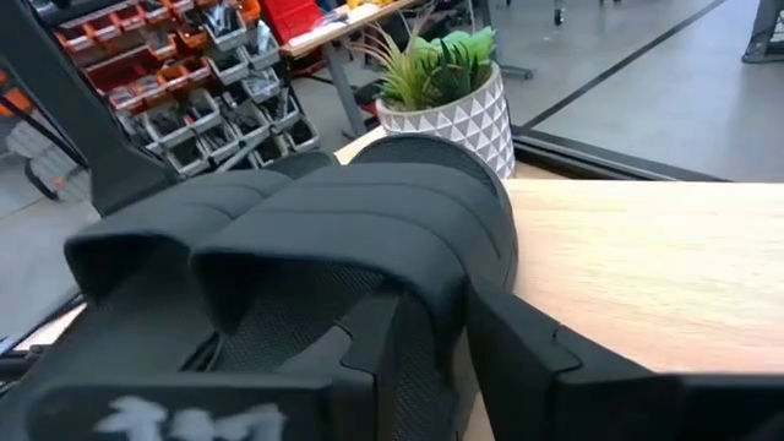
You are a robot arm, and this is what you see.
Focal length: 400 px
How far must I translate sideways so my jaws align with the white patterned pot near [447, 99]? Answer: Right 4.0 cm.
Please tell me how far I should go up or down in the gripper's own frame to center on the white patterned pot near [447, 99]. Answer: Up 3.3 cm.
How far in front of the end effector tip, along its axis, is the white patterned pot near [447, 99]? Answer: Roughly 29.4 cm.
